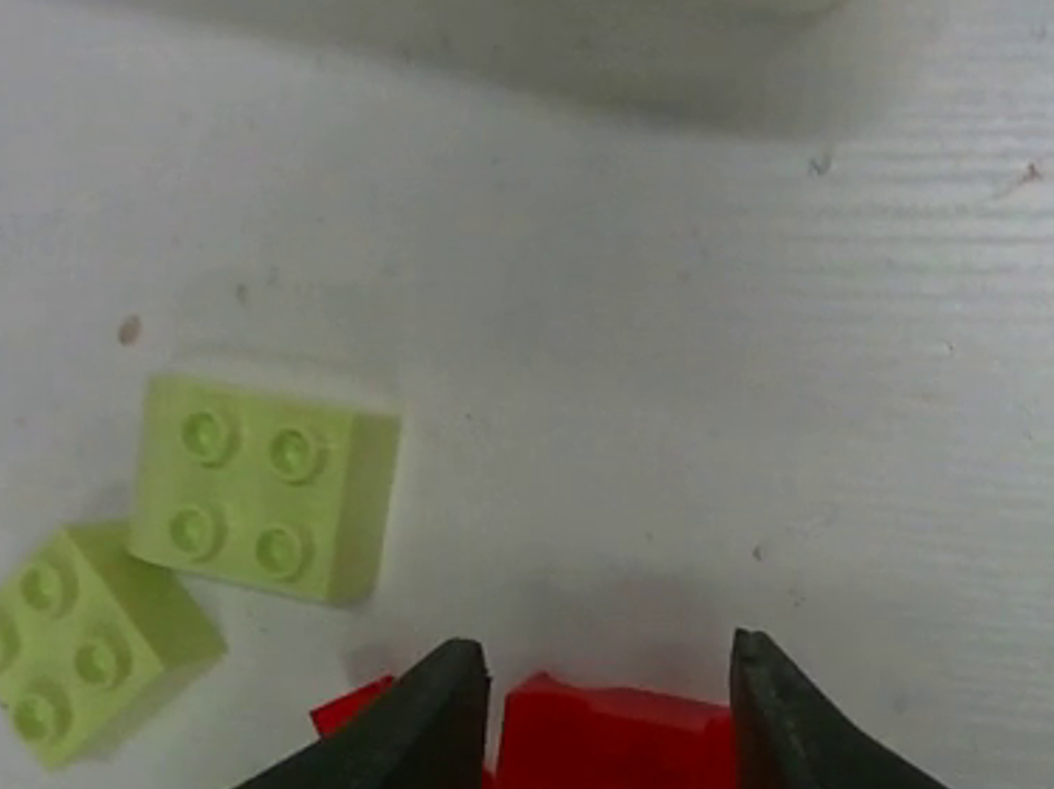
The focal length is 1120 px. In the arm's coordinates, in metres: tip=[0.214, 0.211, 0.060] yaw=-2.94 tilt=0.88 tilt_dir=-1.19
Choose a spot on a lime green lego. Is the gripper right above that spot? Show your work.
Lime green lego: at (260, 491)
Spot straight below the gripper: (669, 625)
Offset right in the image ≈ -0.063 m
Offset up in the image ≈ 0.024 m
Image right, in the arm's axes = (cos(yaw), sin(yaw)) = (cos(-2.94), sin(-2.94)) = (-0.980, -0.200)
Image up, in the arm's axes = (-sin(yaw), cos(yaw)) = (0.200, -0.980)
Move = offset right × image right + offset up × image up = -0.063 × (-0.980, -0.200) + 0.024 × (0.200, -0.980) = (0.067, -0.011) m
New position = tip + move = (0.214, 0.211) + (0.067, -0.011) = (0.281, 0.200) m
Distance to move = √(0.067² + (-0.011)²) = 0.068 m
Lined up (within 0.02 m)? 0.068 ≥ 0.02, so no
